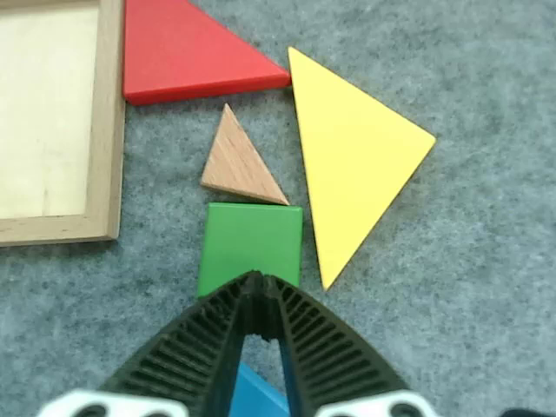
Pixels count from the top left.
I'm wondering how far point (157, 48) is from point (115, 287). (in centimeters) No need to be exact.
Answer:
9
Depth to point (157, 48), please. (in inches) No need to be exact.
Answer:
6
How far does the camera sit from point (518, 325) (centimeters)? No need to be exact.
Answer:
13
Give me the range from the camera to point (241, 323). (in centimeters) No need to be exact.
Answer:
11
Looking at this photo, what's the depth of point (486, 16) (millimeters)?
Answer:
162
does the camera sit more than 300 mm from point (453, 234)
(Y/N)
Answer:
N.
